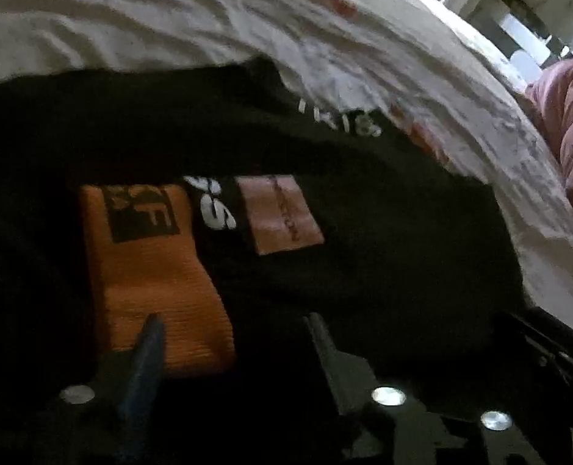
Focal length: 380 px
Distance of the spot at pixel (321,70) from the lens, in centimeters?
approximately 35.3 cm
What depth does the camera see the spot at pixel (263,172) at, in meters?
approximately 0.213 m
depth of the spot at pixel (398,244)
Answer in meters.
approximately 0.234 m
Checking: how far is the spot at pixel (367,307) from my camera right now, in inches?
approximately 7.6 in
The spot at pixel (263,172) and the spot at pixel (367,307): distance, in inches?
approximately 3.7 in
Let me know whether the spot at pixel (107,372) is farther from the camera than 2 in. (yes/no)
yes
